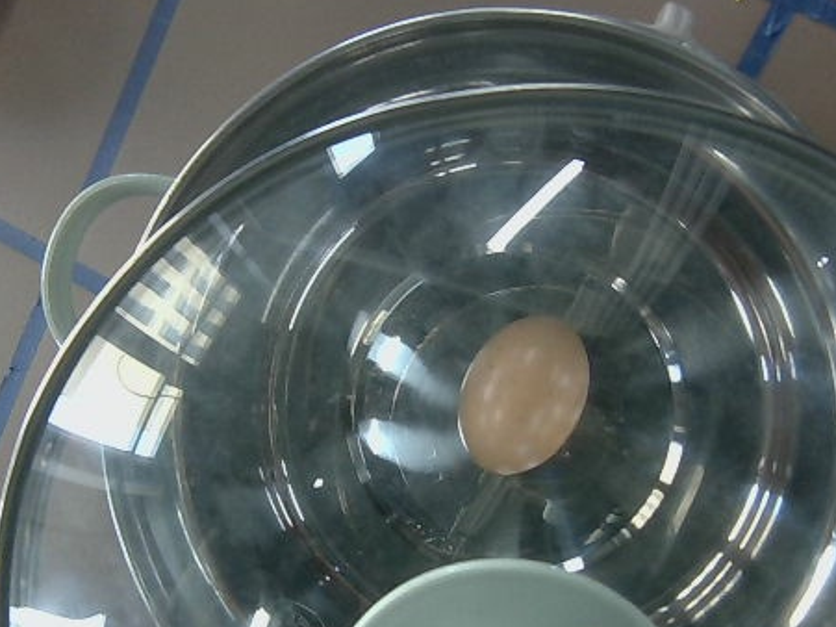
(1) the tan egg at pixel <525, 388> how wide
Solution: 0.043 metres
